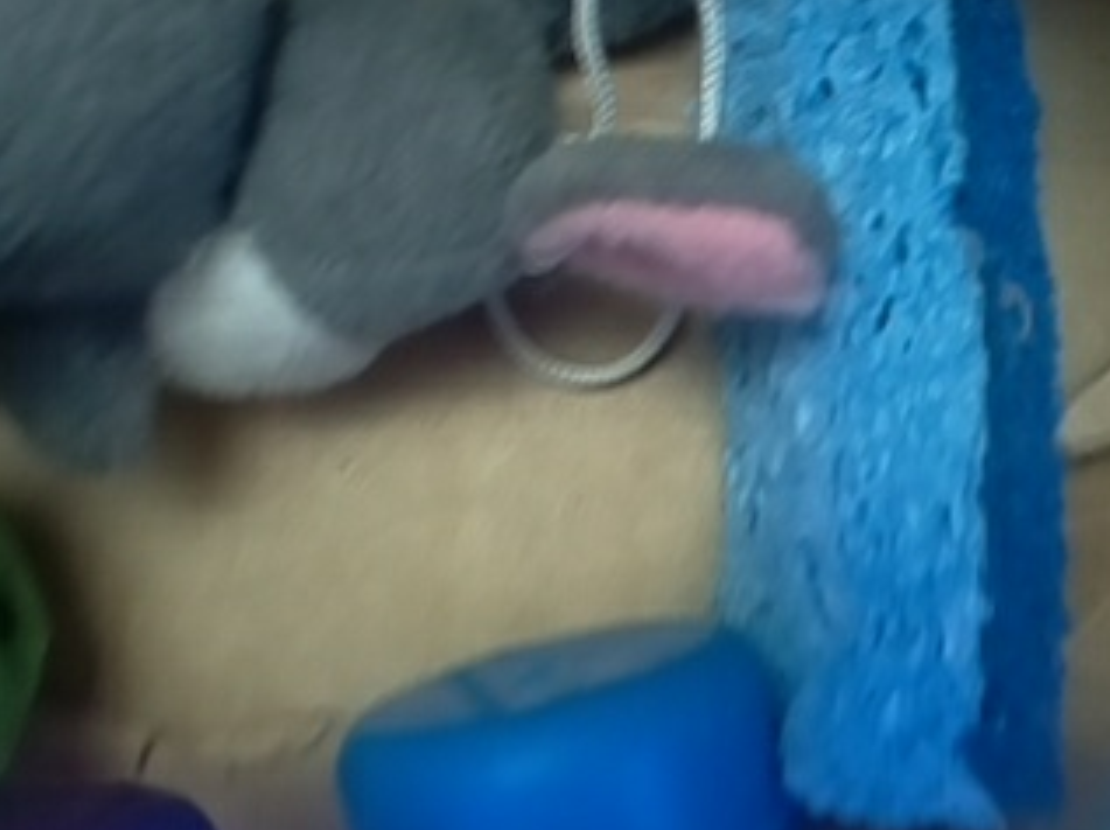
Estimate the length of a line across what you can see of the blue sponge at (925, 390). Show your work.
Real size ≈ 2.4 cm
Opposite edges: (730, 390), (1055, 390)
Apparent size = 1055 - 730 = 325 px
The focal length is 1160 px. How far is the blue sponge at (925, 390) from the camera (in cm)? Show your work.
Depth = focal length * real size / apparent size = 1160 * 2.4 / 325 = 8.6 cm
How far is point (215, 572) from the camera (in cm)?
10.6
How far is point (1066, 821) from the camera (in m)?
0.102
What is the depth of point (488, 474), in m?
0.107
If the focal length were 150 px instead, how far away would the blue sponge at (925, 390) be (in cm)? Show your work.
Depth = focal length * real size / apparent size = 150 * 2.4 / 325 = 1.1 cm
